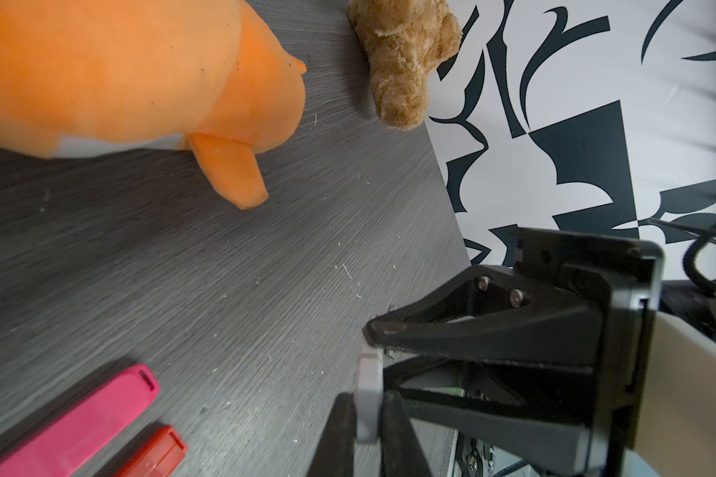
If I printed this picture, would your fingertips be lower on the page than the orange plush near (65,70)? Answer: Yes
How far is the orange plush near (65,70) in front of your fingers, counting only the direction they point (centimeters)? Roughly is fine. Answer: 2 cm
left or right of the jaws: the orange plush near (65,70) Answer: Left
